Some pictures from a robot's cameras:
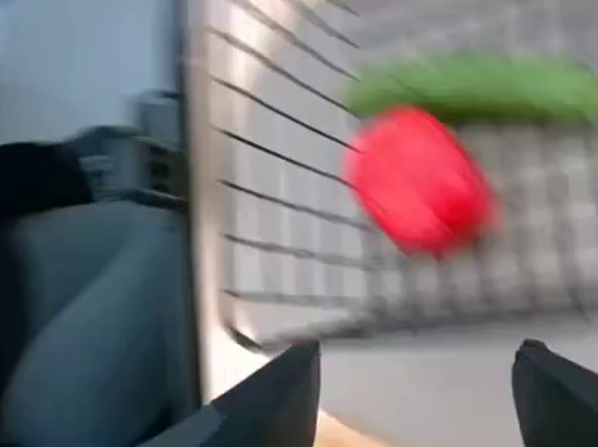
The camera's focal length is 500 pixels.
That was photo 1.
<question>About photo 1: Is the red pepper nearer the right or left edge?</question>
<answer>right</answer>
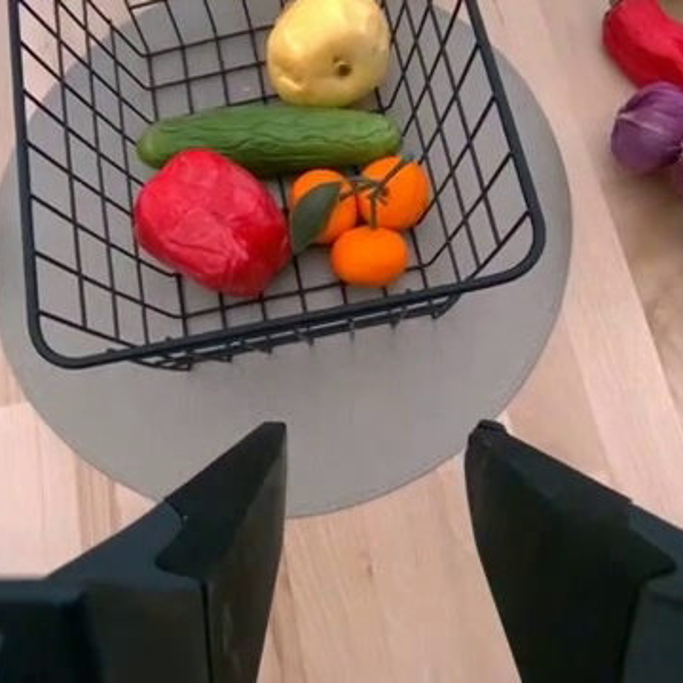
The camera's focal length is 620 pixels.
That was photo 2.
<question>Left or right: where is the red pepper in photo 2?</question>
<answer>left</answer>
